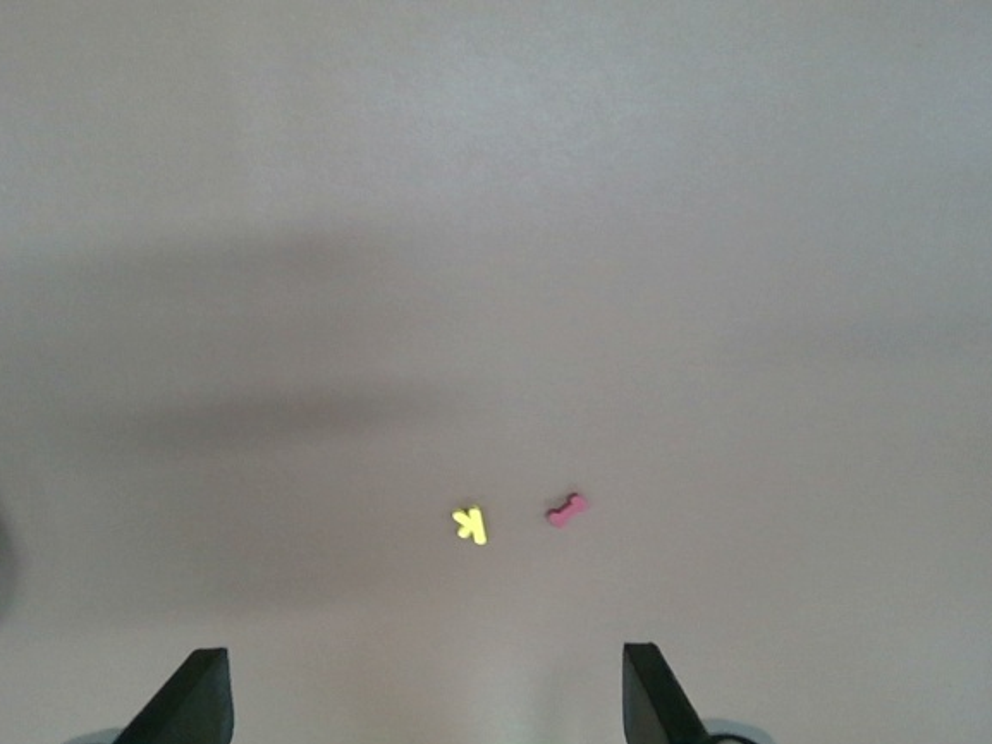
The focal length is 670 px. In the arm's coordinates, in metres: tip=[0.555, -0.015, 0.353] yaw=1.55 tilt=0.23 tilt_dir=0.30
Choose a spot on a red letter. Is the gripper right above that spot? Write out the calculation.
Red letter: pixel (566, 509)
Going straight down, the gripper lands at: (416, 338)
Error right in the image ≈ 0.119 m
Error up in the image ≈ -0.148 m
Image right, in the arm's axes = (cos(yaw), sin(yaw)) = (cos(1.55), sin(1.55)) = (0.021, 1.000)
Image up, in the arm's axes = (-sin(yaw), cos(yaw)) = (-1.000, 0.021)
Move = error right · image right + error up · image up = 0.119 · (0.021, 1.000) + (-0.148) · (-1.000, 0.021) = (0.150, 0.116) m
Target = tip + move = (0.555, -0.015) + (0.150, 0.116) = (0.705, 0.101) m
Distance to move = √(0.150² + 0.116²) = 0.190 m
Lined up (within 0.02 m)? 0.190 ≥ 0.02, so no
